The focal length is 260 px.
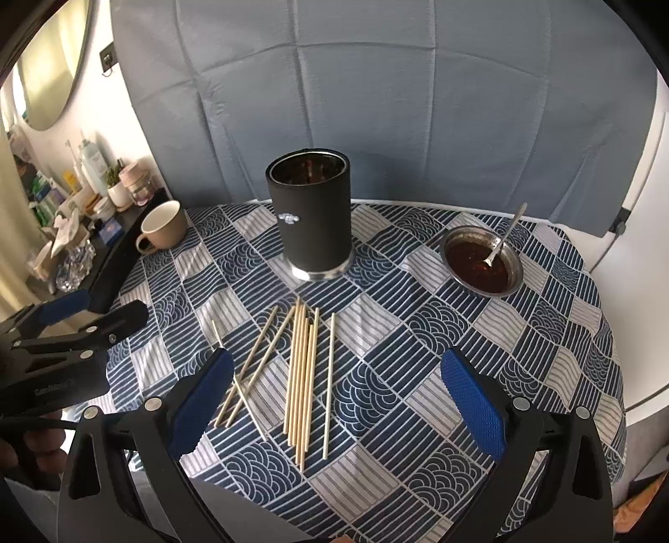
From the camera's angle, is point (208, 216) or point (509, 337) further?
point (208, 216)

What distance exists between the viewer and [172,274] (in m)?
0.419

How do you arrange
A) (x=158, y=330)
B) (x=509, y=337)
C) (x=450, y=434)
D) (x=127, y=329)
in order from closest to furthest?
(x=127, y=329)
(x=450, y=434)
(x=509, y=337)
(x=158, y=330)

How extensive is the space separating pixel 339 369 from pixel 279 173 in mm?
269

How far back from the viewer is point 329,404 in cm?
27.5

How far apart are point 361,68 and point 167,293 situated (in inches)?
19.45

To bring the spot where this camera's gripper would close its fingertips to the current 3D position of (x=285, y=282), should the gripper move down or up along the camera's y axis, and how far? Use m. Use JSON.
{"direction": "up", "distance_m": 0.029}

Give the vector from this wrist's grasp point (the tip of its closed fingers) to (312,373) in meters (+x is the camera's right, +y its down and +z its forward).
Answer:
(-0.027, 0.080, 0.171)

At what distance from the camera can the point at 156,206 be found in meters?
0.498

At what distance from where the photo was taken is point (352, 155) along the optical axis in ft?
1.382

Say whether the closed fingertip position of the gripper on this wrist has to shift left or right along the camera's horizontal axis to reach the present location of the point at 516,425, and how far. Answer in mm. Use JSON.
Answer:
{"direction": "right", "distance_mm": 55}

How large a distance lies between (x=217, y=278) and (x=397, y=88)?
42.4 cm

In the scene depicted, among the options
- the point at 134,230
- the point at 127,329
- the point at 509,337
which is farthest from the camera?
the point at 134,230

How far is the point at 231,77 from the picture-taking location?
1.004 feet

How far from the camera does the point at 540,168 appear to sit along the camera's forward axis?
34.9 cm

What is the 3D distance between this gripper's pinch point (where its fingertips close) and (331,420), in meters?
0.187

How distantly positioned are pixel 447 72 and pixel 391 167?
208mm

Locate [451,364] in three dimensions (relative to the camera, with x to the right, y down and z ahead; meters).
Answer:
(0.051, 0.038, 0.099)

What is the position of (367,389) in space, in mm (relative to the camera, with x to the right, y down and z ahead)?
(40, 133, 284)

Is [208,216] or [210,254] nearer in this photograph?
[210,254]

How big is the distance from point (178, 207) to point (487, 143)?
60.2 centimetres

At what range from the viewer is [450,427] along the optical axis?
24.5 centimetres

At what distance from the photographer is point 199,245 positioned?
0.461 meters

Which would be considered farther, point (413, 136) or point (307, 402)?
point (413, 136)

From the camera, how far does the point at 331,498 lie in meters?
0.204

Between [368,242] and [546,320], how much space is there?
34.1 cm

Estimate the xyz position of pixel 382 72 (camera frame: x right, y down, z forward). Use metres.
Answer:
(0.073, -0.309, 0.290)
